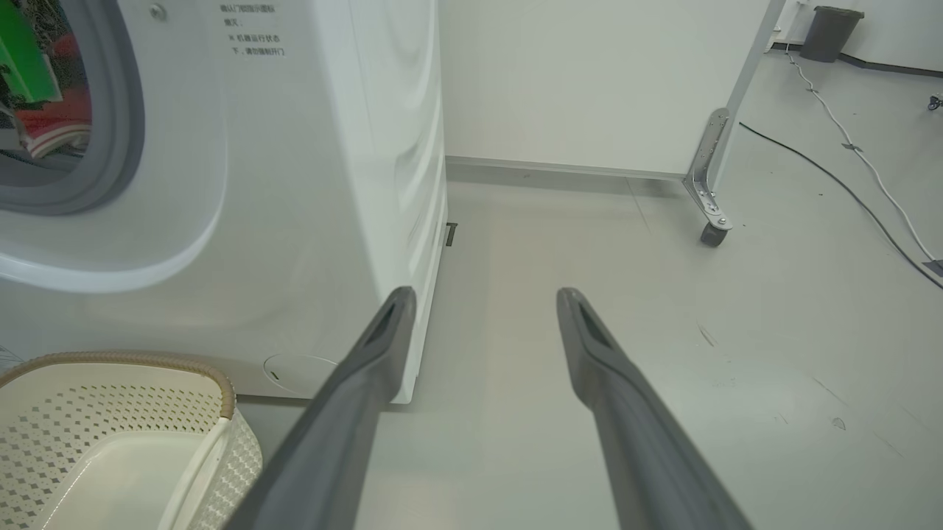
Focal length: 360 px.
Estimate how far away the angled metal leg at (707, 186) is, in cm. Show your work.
True size ≈ 24.3 cm
Opposite edges: (705, 127), (709, 244)
Size in the image = √((709 - 705)² + (244 - 127)²) = 117 px
Depth = focal length · true size / size in the image = 360 · 24.3 / 117 = 74.8 cm
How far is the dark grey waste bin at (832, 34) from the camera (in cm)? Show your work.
True size ≈ 20.5 cm
Opposite edges: (810, 27), (847, 39)
Size in the image = √((847 - 810)² + (39 - 27)²) = 39 px
Depth = focal length · true size / size in the image = 360 · 20.5 / 39 = 189.2 cm
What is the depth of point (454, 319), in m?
0.605
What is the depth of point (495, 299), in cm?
63.9
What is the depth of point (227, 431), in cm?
31.5
